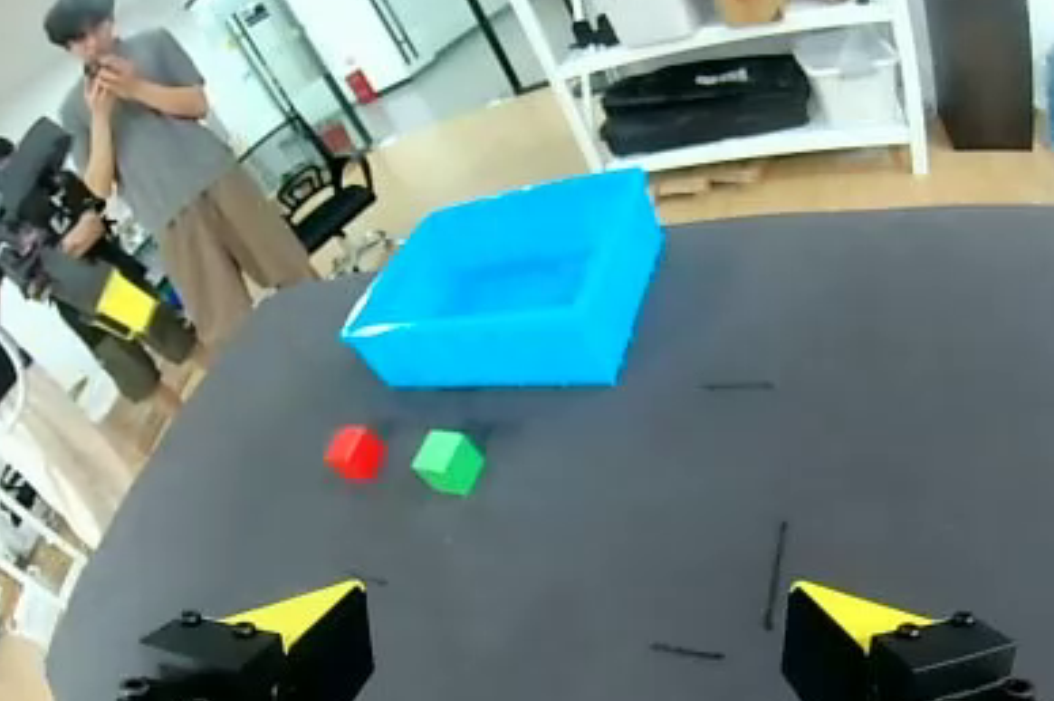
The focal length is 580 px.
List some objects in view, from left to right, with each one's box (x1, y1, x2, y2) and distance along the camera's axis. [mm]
1. black office chair: [277, 155, 391, 274]; 2448 mm
2. red cube: [323, 427, 386, 481]; 407 mm
3. blue plastic bin: [340, 168, 663, 389]; 493 mm
4. green cube: [413, 429, 486, 497]; 359 mm
5. black bag: [600, 54, 810, 155]; 1695 mm
6. white metal shelf: [608, 122, 913, 171]; 1577 mm

